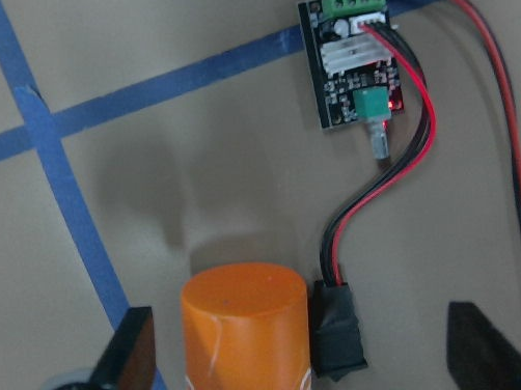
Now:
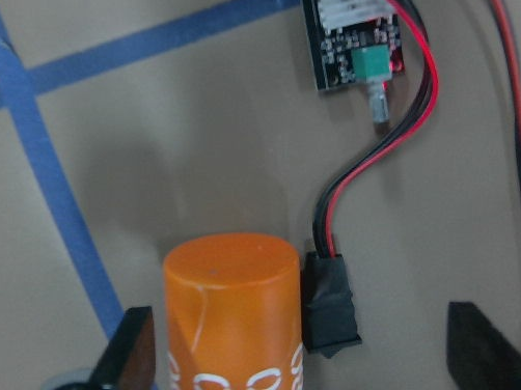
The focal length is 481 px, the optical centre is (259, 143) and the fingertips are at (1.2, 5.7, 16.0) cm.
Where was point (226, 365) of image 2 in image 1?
out of view
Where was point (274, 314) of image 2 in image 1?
[284, 342]
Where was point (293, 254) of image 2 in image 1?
[301, 284]
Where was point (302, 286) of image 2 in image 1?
[310, 313]
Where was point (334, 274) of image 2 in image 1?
[341, 301]
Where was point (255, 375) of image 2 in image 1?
out of view
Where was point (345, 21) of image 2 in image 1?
[346, 65]
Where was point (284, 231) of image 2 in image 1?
[293, 261]
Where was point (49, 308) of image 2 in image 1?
[75, 334]
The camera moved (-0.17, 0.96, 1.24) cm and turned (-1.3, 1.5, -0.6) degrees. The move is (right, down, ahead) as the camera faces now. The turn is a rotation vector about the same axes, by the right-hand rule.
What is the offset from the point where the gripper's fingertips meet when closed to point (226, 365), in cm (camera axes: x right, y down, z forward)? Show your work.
Match in image 1: out of view, so can't triangulate
Estimated depth ≈ 14.7 cm
Right of the camera = (x - centre x) · depth / focal length = (226 - 259) · 14.7 / 481 = -1.0 cm
Down from the camera = (y - centre y) · depth / focal length = (365 - 143) · 14.7 / 481 = 6.8 cm
Offset = (right, down, depth) - fingertips = (-1.0, 6.8, 14.7) - (1.2, 5.7, 16.0) = (-2.2, 1.1, -1.3) cm
Would the fingertips close on that exact spot? maybe
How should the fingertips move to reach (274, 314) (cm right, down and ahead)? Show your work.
Match in image 1: (284, 342)
Lens distortion: small
Without the rotation = (284, 342) rotated by (1.3, -1.5, 0.6) degrees = (269, 329)
Shift in y = 329 - 314 = 15 px
Pixels from centre = 329 - 143 = 186 px
Depth = (focal length · move down - pixels from centre · move ahead) / shift = (481 · 0.96 - 186 · 1.24) / 15 = (461.76 - 230.64) / 15 = 231.12 / 15 = 15.4 cm
Right of the camera = (x - centre x) · depth / focal length = (274 - 259) · 15.4 / 481 = 0.5 cm
Down from the camera = (y - centre y) · depth / focal length = (314 - 143) · 15.4 / 481 = 5.5 cm
Offset = (right, down, depth) - fingertips = (0.5, 5.5, 15.4) - (1.2, 5.7, 16.0) = (-0.7, -0.2, -0.6) cm
Would the fingertips close on that exact spot? yes
